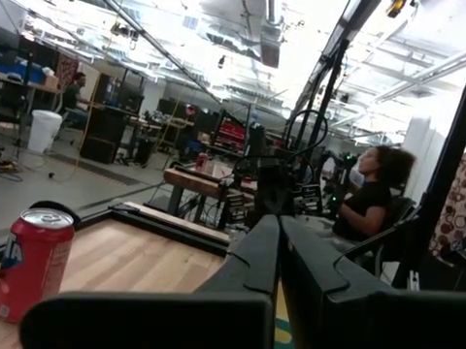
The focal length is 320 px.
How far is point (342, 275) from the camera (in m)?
0.065
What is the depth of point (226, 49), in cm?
529.2
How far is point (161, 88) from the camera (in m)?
5.611
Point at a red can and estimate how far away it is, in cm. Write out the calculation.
Location: (38, 247)
Endpoints: (19, 320), (47, 208)
Span in pixels = √((47 - 19)² + (320 - 208)²) = 115 px
True span ≈ 13.3 cm
Distance from the camera = focal length × true span / span in pixels = 320 × 13.3 / 115 = 37.0 cm
